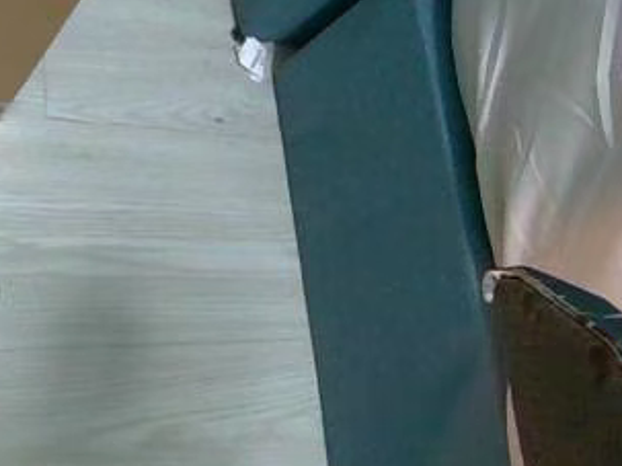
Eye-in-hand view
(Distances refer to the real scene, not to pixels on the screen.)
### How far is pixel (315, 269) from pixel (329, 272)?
19mm

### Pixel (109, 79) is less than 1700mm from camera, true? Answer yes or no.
yes

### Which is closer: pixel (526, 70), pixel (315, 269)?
pixel (526, 70)

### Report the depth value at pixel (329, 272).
783mm

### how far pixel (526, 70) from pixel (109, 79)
367mm

